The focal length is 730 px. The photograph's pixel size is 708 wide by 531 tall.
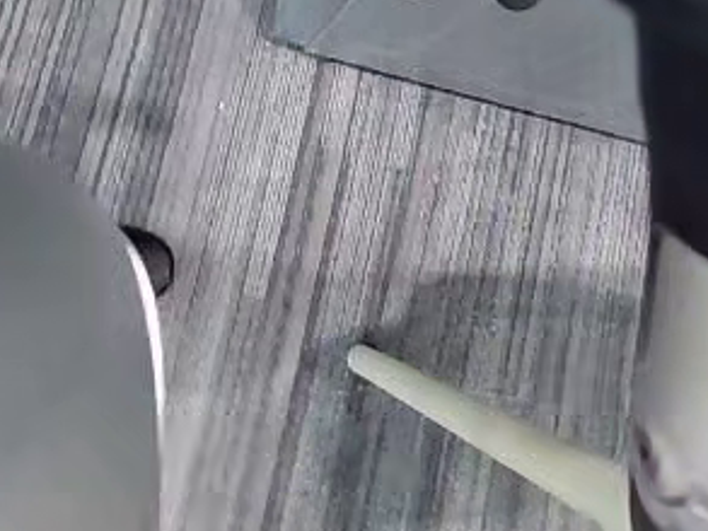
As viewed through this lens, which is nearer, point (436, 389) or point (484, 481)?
point (436, 389)

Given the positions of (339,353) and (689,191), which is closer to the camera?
(689,191)

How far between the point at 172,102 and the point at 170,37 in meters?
0.05

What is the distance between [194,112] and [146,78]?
0.04m

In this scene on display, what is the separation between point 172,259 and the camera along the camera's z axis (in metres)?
0.60

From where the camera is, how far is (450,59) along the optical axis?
553 millimetres

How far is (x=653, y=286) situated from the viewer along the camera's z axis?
3.04 inches

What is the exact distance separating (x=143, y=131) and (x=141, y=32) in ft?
0.26

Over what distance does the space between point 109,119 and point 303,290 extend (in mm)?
199

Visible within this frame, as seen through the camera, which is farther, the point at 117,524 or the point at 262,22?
the point at 262,22

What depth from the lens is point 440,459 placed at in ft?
2.15

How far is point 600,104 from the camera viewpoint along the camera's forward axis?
2.004 ft

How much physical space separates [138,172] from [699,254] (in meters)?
0.56

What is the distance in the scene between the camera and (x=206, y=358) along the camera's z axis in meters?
0.61

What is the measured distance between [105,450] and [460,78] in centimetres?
49.7

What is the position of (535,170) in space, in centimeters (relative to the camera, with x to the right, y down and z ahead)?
(17.3, -9.2, 67.9)

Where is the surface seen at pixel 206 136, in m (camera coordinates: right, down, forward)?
(-0.117, -0.106, 0.604)

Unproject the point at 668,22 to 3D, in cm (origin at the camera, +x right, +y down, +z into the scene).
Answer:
(2.5, -1.9, 5.4)

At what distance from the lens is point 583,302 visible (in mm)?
694

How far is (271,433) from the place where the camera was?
0.62 metres

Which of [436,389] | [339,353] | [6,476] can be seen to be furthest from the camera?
[339,353]

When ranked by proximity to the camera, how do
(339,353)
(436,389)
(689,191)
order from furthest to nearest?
1. (339,353)
2. (436,389)
3. (689,191)

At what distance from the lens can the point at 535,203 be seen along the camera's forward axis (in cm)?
67.9
